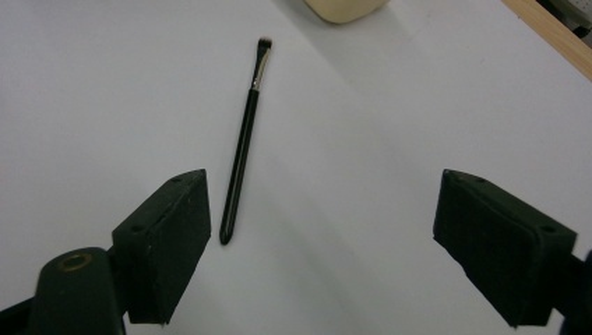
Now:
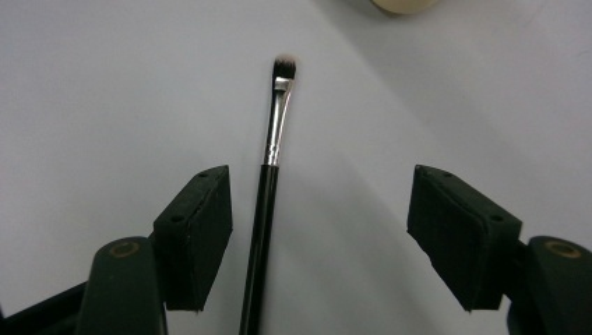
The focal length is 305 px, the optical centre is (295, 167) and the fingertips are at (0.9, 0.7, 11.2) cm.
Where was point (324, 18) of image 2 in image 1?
[290, 22]
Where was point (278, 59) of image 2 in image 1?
[261, 38]
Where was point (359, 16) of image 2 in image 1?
[309, 23]
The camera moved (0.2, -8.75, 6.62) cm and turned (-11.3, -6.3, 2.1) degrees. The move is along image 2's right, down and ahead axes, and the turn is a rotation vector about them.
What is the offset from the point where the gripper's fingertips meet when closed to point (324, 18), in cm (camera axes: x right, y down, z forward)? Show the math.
Same point in image 1: (290, 22)
Lens distortion: small
Without the rotation = (290, 22) rotated by (11.3, 6.3, -2.1) degrees = (318, -62)
Shift in y = -62 - 18 = -80 px
Pixels from centre = -62 - 167 = -229 px
Depth = (focal length * move down - pixels from centre * move ahead) / shift = (305 * (-8.75) - (-229) * 6.62) / (-80) = (-2668.75 - (-1515.98)) / (-80) = -1152.77 / (-80) = 14.4 cm
Right of the camera = (x - centre x) * depth / focal length = (324 - 295) * 14.4 / 305 = 1.4 cm
Down from the camera = (y - centre y) * depth / focal length = (18 - 167) * 14.4 / 305 = -7.0 cm
Offset = (right, down, depth) - fingertips = (1.4, -7.0, 14.4) - (0.9, 0.7, 11.2) = (0.5, -7.7, 3.2) cm
Is that point where the fingertips would close? no
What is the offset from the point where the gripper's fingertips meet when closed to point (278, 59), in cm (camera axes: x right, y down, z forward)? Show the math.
Same point in image 1: (261, 38)
Lens distortion: small
Without the rotation = (261, 38) rotated by (11.3, 6.3, -2.1) degrees = (286, -38)
Shift in y = -38 - 59 = -97 px
Pixels from centre = -38 - 167 = -205 px
Depth = (focal length * move down - pixels from centre * move ahead) / shift = (305 * (-8.75) - (-205) * 6.62) / (-97) = (-2668.75 - (-1357.1)) / (-97) = -1311.65 / (-97) = 13.5 cm
Right of the camera = (x - centre x) * depth / focal length = (278 - 295) * 13.5 / 305 = -0.8 cm
Down from the camera = (y - centre y) * depth / focal length = (59 - 167) * 13.5 / 305 = -4.8 cm
Offset = (right, down, depth) - fingertips = (-0.8, -4.8, 13.5) - (0.9, 0.7, 11.2) = (-1.7, -5.5, 2.3) cm
Is that point where the fingertips would close? no
